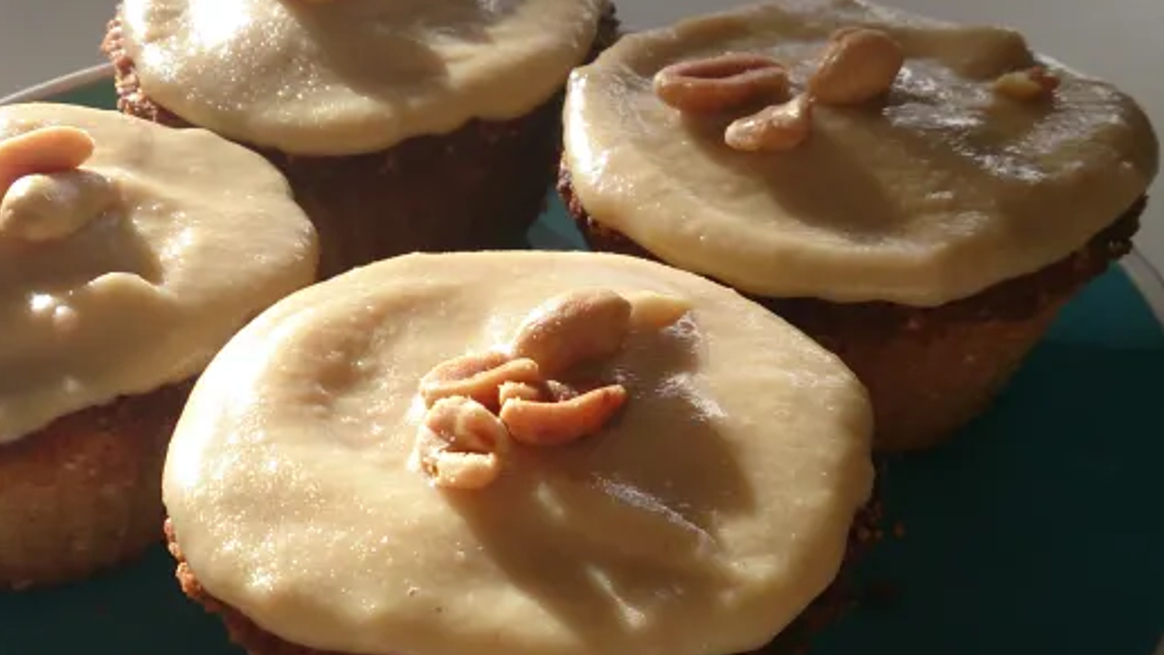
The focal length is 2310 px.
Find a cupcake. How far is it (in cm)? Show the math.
Location: (518, 523)
Endpoints: (174, 523), (863, 523)
Apparent size = 863 − 174 = 689 px
Real size ≈ 7.3 cm
Depth = focal length × real size ÷ apparent size = 2310 × 7.3 ÷ 689 = 24.5 cm
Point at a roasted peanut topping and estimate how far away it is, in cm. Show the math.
Location: (532, 386)
Endpoints: (417, 464), (667, 295)
Apparent size = √((667 − 417)² + (464 − 295)²) = 302 px
Real size ≈ 3.3 cm
Depth = focal length × real size ÷ apparent size = 2310 × 3.3 ÷ 302 = 25.2 cm
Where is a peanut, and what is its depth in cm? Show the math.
Location: (721, 84)
Endpoints: (651, 88), (791, 77)
Apparent size = √((791 − 651)² + (88 − 77)²) = 140 px
Real size ≈ 1.8 cm
Depth = focal length × real size ÷ apparent size = 2310 × 1.8 ÷ 140 = 29.7 cm
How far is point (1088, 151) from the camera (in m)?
0.29
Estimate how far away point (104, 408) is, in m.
0.27
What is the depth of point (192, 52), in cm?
32.4
